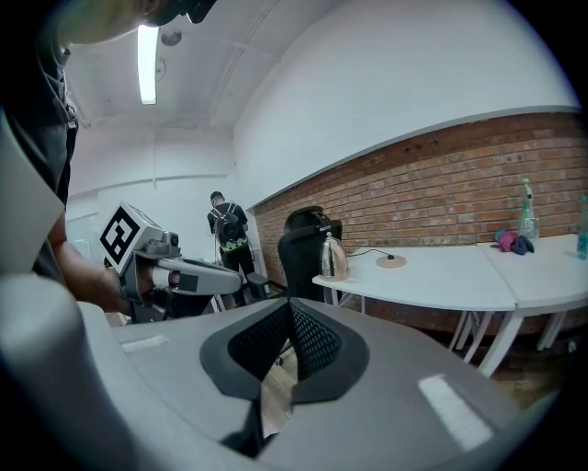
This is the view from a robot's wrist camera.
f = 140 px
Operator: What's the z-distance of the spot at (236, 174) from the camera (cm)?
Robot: That's 257.0 cm.
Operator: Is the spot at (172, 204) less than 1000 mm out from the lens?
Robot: no
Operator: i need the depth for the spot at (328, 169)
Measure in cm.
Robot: About 111.2 cm.
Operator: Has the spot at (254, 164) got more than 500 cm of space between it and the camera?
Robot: no
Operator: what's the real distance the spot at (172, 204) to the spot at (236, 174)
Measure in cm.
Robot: Estimated: 131.7 cm.
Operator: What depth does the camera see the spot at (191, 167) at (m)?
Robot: It's 2.029 m away.
